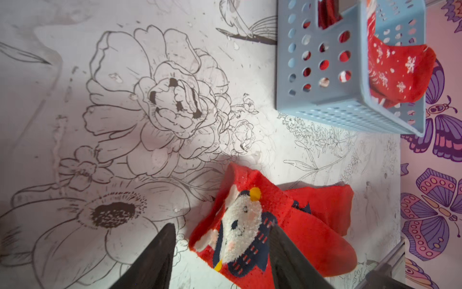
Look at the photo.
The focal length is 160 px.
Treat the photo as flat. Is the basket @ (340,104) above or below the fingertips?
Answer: above
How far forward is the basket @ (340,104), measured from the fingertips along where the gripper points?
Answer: 69 mm
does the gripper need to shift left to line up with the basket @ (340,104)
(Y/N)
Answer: N
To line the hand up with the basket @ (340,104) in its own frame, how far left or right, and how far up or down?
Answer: 97 mm right / 53 mm up
